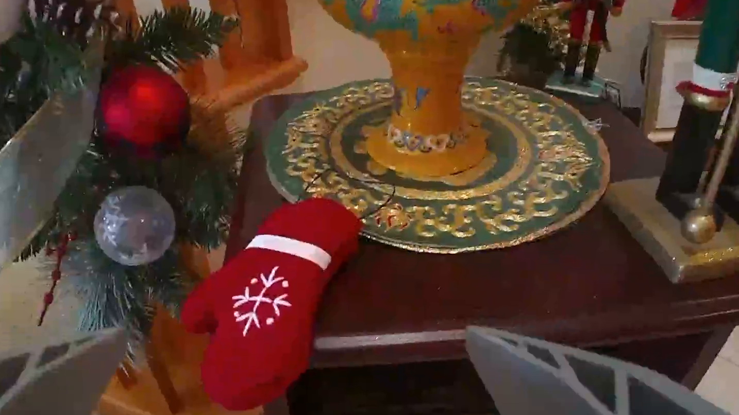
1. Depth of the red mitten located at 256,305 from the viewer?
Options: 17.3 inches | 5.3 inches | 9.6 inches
9.6 inches
